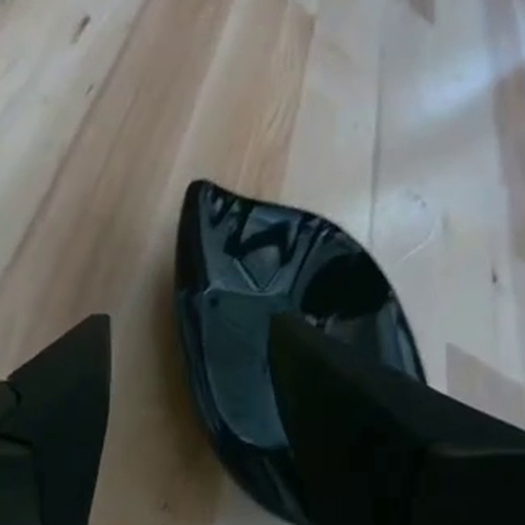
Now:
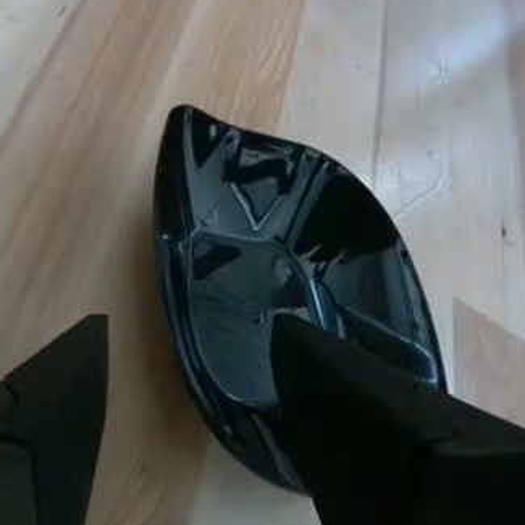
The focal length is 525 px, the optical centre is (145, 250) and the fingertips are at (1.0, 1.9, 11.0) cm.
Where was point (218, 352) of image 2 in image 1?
[232, 399]
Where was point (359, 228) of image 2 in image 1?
[356, 284]
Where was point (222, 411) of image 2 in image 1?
[235, 452]
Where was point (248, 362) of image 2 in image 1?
[258, 407]
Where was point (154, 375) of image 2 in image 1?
[174, 424]
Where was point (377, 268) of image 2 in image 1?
[371, 320]
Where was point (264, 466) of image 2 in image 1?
[273, 505]
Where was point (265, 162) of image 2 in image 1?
[272, 226]
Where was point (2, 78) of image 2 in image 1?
[38, 154]
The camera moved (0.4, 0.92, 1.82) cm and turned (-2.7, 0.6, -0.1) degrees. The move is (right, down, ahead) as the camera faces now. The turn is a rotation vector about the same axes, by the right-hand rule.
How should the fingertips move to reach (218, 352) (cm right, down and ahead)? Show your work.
Match in image 1: (232, 399)
Lens distortion: small
With the camera's turn undone = (232, 399) rotated by (2.7, -0.6, 0.1) degrees = (225, 373)
Disparity in y = 373 - 352 = 21 px
Pixels from centre = 373 - 250 = 123 px
Depth = (focal length * move down - pixels from centre * move ahead) / disparity = (525 * 0.92 - 123 * 1.82) / 21 = (483 - 223.86) / 21 = 259.14 / 21 = 12.3 cm
Right of the camera = (x - centre x) * depth / focal length = (218 - 145) * 12.3 / 525 = 1.7 cm
Down from the camera = (y - centre y) * depth / focal length = (352 - 250) * 12.3 / 525 = 2.4 cm
From the fingertips = (right, down, depth) - fingertips = (1.7, 2.4, 12.3) - (1.0, 1.9, 11.0) = (0.7, 0.5, 1.3) cm
Between the fingers? maybe
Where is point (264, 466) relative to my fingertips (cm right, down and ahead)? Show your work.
Match in image 1: (273, 505)
Lens distortion: small
With the camera's turn undone = (273, 505) rotated by (2.7, -0.6, 0.1) degrees = (264, 475)
Disparity in y = 475 - 466 = 9 px, too small to triangulate
Depth: about 10.5 cm
Right of the camera = (x - centre x) * depth / focal length = (264 - 145) * 10.5 / 525 = 2.4 cm
Down from the camera = (y - centre y) * depth / focal length = (466 - 250) * 10.5 / 525 = 4.3 cm
From the fingertips = (right, down, depth) - fingertips = (2.4, 4.3, 10.5) - (1.0, 1.9, 11.0) = (1.4, 2.4, -0.5) cm
Between the fingers? no
